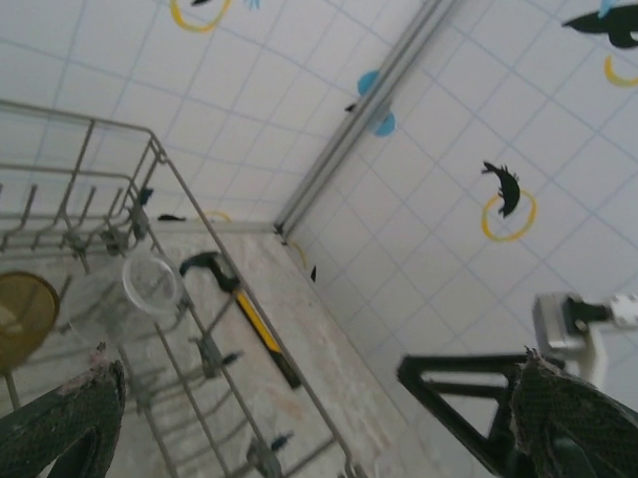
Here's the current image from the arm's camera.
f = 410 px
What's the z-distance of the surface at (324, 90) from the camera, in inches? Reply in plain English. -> Looking through the camera, the surface at (324, 90) is about 25.2 inches away.
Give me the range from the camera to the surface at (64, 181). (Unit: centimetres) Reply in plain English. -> The surface at (64, 181) has a depth from the camera of 49.8 centimetres.
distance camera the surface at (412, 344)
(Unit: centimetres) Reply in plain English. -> The surface at (412, 344) has a depth from the camera of 67.6 centimetres.
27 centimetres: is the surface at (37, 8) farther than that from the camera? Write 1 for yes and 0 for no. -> 1
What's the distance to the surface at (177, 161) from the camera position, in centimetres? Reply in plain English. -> Seen from the camera, the surface at (177, 161) lies at a depth of 58.0 centimetres.
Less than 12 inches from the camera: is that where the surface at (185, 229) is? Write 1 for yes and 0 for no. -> 0
